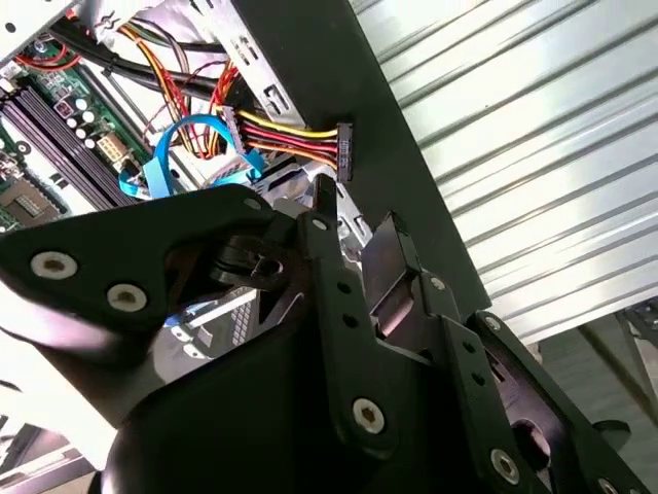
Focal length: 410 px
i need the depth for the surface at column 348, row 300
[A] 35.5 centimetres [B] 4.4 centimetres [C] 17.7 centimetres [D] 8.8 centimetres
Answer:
D
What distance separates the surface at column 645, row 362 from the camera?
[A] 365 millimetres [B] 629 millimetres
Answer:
B
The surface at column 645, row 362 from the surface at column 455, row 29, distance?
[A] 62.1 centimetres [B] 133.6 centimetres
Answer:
A
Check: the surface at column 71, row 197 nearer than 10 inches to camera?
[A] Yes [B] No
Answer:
B
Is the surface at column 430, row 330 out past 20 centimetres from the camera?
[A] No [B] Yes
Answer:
A
